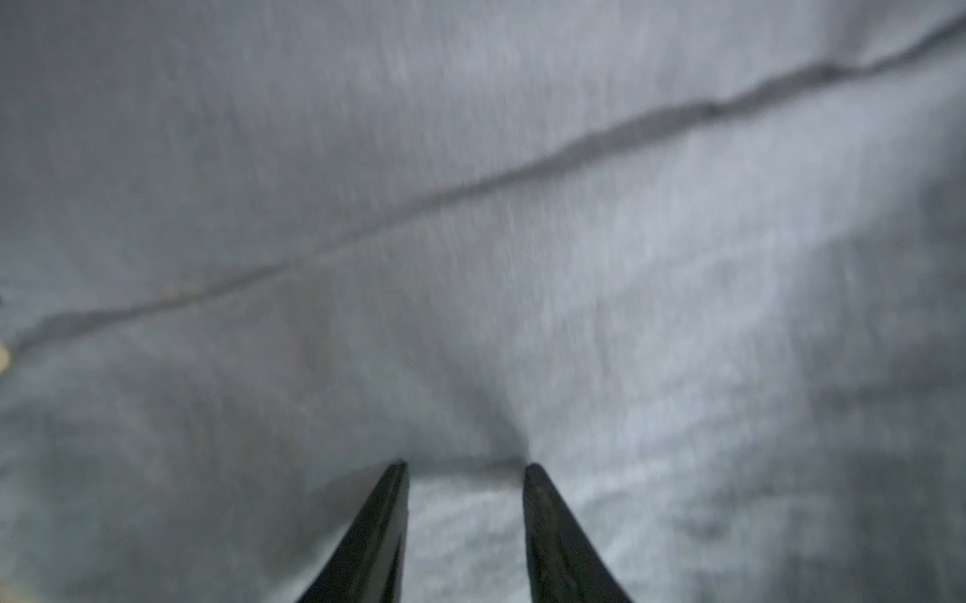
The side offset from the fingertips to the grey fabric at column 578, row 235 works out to 1 inch right.
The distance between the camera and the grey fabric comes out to 3 inches.
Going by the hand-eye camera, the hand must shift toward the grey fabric up.
